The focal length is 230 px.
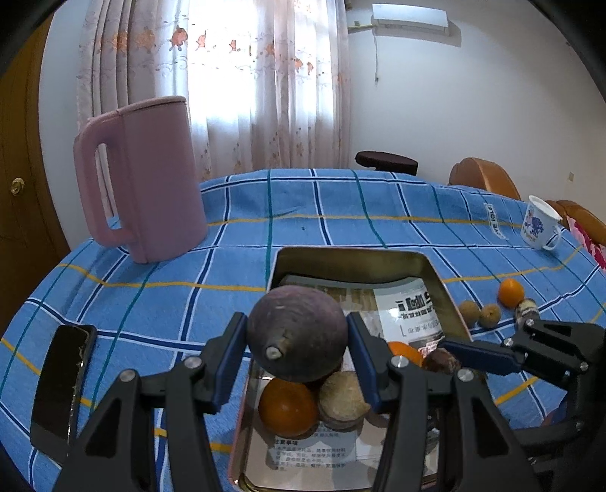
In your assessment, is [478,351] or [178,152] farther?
[178,152]

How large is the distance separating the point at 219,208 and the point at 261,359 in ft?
1.10

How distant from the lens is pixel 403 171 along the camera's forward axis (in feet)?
5.89

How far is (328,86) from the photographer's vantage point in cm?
164.7

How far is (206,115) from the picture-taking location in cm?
88.4

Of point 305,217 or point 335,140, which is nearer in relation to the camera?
point 305,217

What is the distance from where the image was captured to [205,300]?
216 millimetres

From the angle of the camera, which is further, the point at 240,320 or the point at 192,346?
the point at 192,346

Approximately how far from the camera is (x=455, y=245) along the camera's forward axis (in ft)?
1.00

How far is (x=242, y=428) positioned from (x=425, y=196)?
0.44 m

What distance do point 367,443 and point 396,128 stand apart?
8.704 feet

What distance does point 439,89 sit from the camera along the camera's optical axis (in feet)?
5.05

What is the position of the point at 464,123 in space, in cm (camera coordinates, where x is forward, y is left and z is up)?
(160.1, -172.5, 139.5)

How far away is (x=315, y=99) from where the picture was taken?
1.63 m

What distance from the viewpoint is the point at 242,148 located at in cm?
113.4

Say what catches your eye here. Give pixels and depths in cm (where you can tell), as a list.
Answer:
- white mug (540, 223)
- tan round fruit (343, 397): 11.3 cm
- gold metal tray (350, 256): 21.9 cm
- big purple passion fruit (297, 333): 9.2 cm
- pink kettle (144, 178): 22.3 cm
- phone (63, 382)

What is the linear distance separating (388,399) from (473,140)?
8.904 feet

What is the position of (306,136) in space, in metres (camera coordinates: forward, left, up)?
(1.614, -0.078, 0.943)
